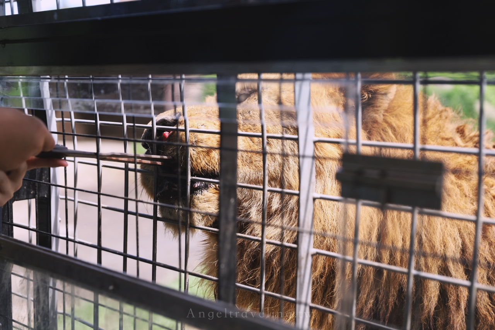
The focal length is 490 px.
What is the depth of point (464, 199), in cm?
115.6
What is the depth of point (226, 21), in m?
0.60
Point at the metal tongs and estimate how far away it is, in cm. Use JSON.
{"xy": [103, 156], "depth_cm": 82.9}
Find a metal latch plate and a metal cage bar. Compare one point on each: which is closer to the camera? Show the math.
Metal latch plate: pixel (392, 180), depth ≈ 55.0 cm
Metal cage bar: pixel (226, 189), depth ≈ 66.0 cm
Depths: 55.0 < 66.0
Answer: metal latch plate
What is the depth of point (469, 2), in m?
0.51
